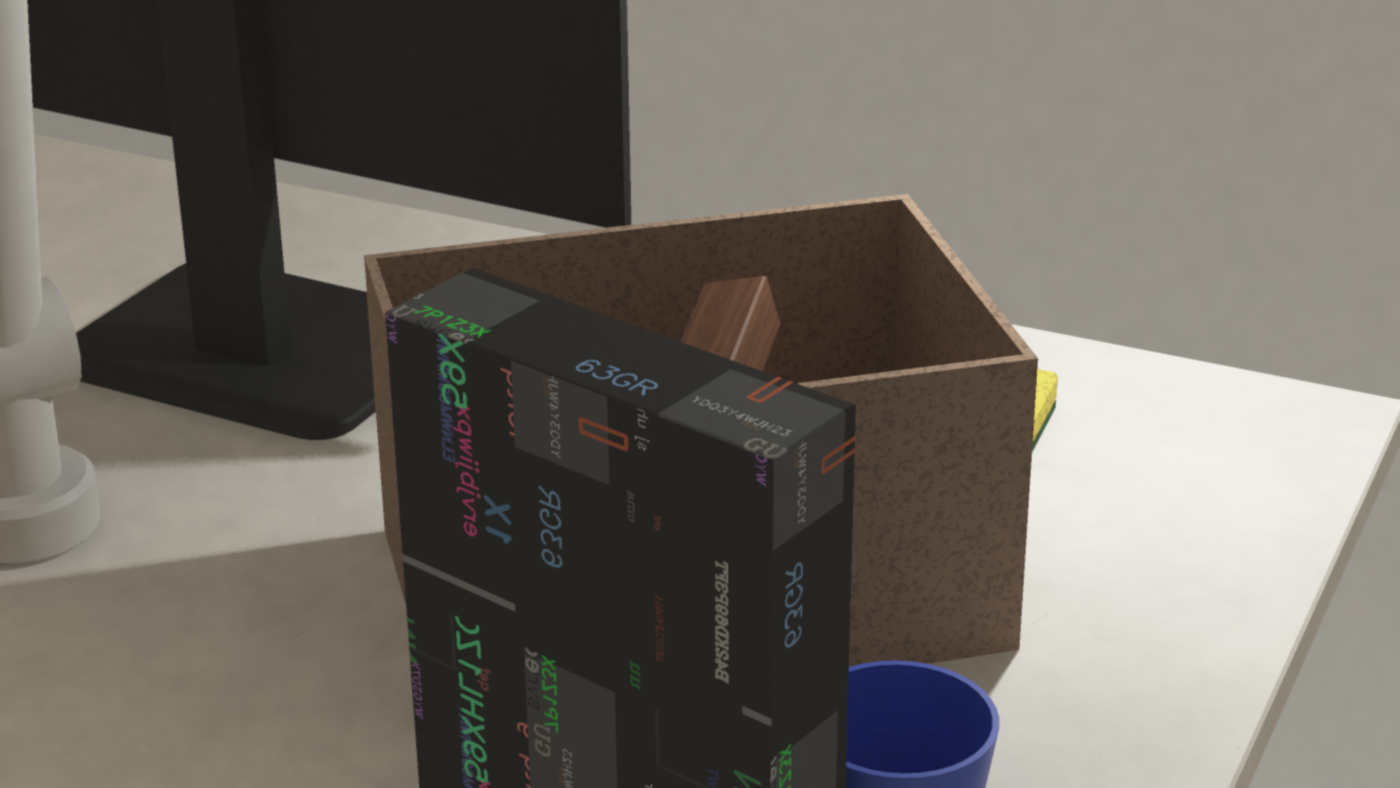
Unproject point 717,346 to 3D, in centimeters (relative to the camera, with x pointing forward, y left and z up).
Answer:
(130.0, -0.9, 2.4)

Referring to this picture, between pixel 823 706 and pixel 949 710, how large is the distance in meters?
0.123

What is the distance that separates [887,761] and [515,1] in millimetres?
493

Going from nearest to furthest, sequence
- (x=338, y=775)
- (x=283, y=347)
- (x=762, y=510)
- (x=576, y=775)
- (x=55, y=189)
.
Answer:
1. (x=762, y=510)
2. (x=576, y=775)
3. (x=338, y=775)
4. (x=283, y=347)
5. (x=55, y=189)

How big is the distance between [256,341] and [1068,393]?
49.7cm

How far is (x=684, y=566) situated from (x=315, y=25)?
595mm

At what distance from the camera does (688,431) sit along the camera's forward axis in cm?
98.2

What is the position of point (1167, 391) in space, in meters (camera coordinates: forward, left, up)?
(1.576, -0.285, 0.002)

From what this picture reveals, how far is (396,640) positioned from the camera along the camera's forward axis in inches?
52.91

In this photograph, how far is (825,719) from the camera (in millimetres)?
1051

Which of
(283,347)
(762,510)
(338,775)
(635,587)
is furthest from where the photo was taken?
(283,347)

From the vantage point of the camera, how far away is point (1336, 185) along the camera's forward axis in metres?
3.922

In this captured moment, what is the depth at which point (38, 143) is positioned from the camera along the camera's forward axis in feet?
6.309

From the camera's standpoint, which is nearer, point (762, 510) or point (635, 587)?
point (762, 510)

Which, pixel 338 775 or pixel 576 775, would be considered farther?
pixel 338 775

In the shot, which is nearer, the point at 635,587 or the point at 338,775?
the point at 635,587

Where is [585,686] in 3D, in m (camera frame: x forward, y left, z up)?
(1.080, 0.048, -0.122)

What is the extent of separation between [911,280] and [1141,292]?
224.8 cm

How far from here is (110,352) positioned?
1.607m

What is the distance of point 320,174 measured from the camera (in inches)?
156.65

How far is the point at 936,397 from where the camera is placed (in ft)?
4.093

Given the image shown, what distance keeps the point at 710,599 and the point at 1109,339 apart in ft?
8.322

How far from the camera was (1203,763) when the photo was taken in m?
1.248
